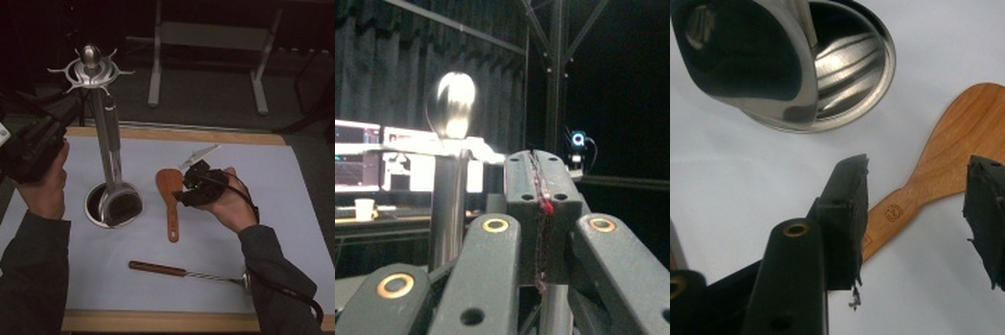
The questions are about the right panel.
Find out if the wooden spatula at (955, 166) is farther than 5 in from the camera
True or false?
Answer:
True
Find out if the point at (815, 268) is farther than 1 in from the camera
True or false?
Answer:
True
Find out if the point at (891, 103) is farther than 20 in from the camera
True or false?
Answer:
False
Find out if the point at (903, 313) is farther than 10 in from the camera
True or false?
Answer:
False
